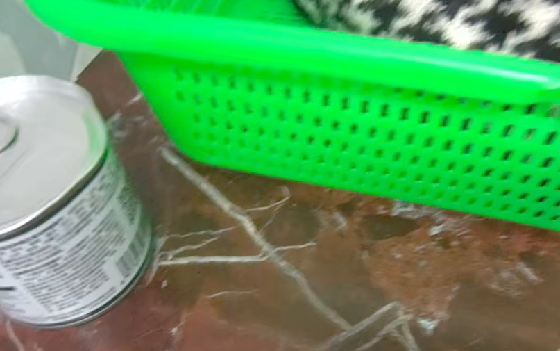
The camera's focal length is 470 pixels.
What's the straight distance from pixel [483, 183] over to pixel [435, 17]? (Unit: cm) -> 7.1 cm
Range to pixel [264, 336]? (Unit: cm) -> 19.1 cm
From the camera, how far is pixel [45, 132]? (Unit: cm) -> 18.9 cm
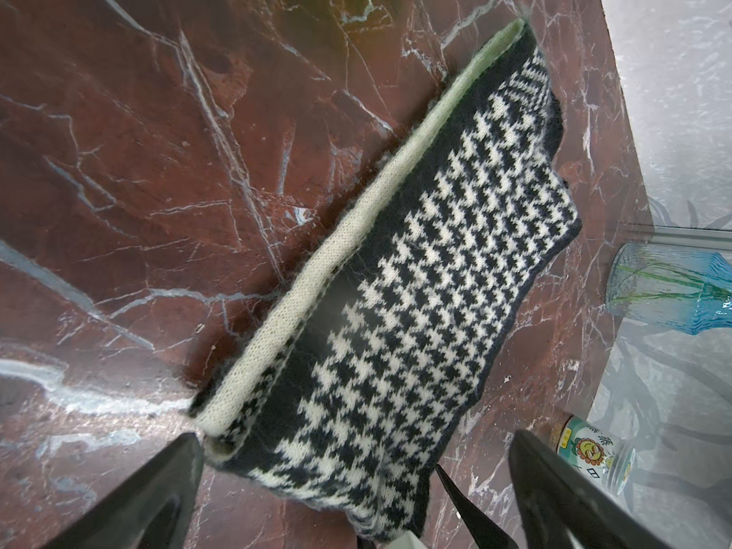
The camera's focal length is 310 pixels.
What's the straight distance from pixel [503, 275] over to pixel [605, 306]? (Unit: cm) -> 42.7 cm
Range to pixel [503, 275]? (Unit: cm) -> 27.3 cm
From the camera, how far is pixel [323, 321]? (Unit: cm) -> 17.9 cm
